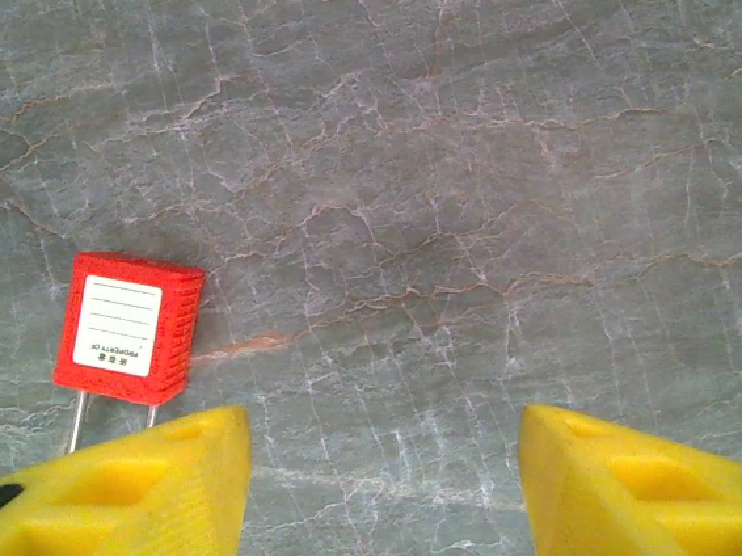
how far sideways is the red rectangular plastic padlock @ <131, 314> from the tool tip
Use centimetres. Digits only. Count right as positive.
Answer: -8.3
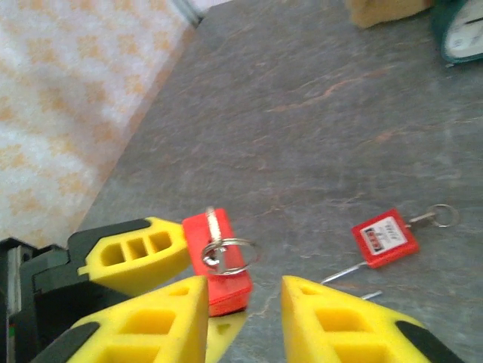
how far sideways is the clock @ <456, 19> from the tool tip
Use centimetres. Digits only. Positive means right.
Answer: 20.3
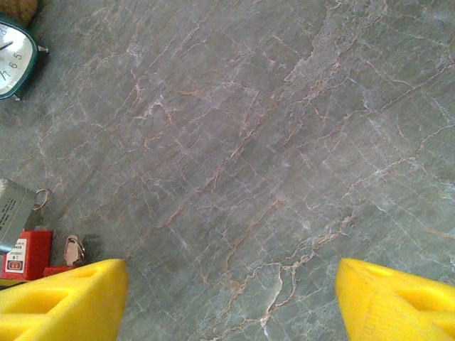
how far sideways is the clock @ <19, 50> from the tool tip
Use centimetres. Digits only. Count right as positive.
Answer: -22.9
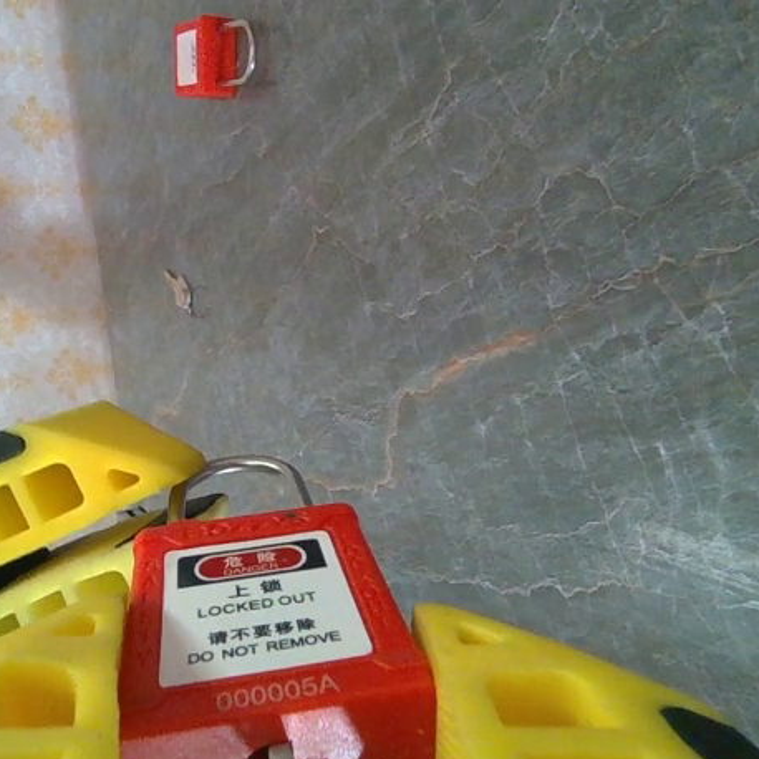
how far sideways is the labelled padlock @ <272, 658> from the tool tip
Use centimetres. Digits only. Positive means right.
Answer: -0.2
